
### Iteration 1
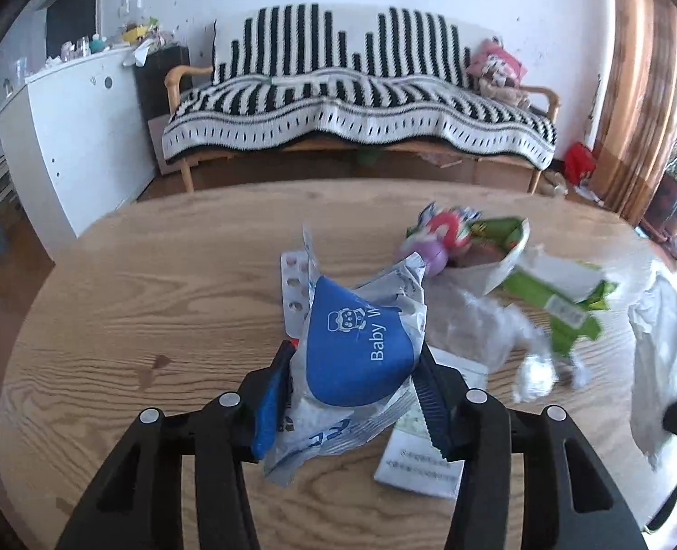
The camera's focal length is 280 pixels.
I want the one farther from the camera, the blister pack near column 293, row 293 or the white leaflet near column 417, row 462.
the blister pack

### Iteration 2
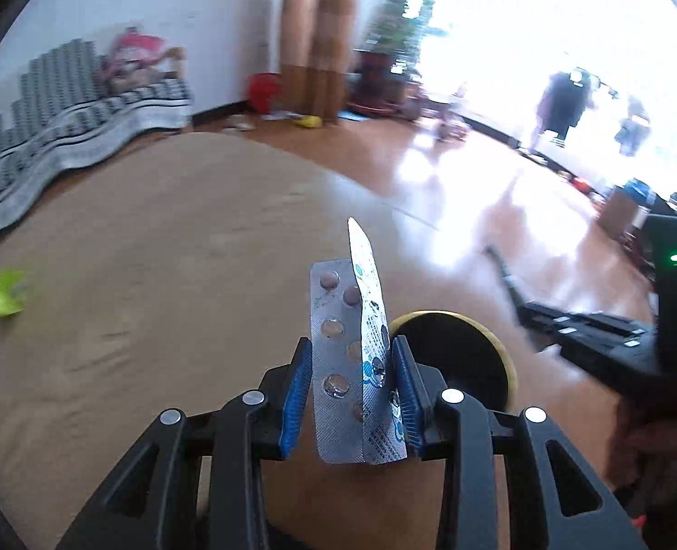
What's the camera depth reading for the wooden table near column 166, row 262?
about 226 millimetres
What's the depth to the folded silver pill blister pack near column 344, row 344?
about 115 millimetres
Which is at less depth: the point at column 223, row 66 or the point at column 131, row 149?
the point at column 131, row 149

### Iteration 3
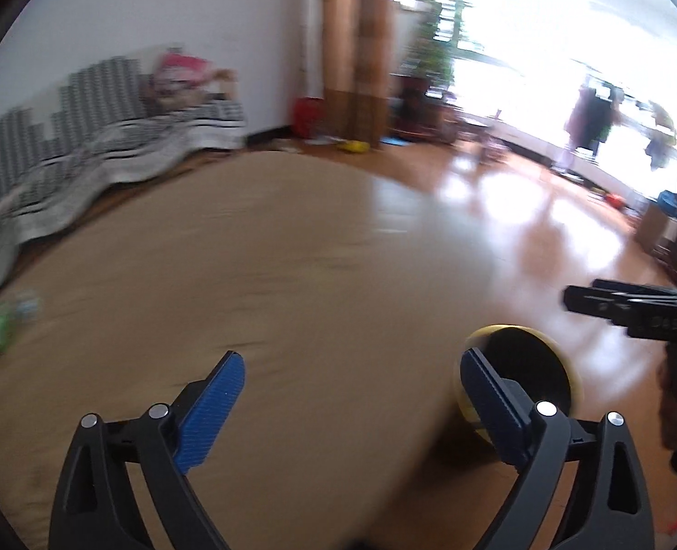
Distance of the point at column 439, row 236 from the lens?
about 308 millimetres
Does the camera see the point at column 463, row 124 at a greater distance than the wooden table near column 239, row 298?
yes
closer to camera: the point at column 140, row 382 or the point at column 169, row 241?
the point at column 140, row 382
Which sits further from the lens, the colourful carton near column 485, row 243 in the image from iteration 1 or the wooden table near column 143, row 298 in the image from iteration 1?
the wooden table
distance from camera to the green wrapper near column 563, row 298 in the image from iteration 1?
about 181 millimetres
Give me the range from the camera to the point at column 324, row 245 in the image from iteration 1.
about 289 millimetres
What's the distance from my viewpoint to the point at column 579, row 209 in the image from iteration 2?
about 1697 millimetres
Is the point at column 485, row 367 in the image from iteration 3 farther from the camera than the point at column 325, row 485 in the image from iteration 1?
no
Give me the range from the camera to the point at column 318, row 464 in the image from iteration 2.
about 139 millimetres
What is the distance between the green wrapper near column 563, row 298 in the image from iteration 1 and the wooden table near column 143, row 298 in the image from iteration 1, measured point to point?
about 394 millimetres
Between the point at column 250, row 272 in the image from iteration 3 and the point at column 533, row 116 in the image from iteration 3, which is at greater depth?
the point at column 533, row 116 in the image from iteration 3
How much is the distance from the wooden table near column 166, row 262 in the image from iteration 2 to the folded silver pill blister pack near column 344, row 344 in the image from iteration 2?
about 201 millimetres
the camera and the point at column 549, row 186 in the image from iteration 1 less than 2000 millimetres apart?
yes
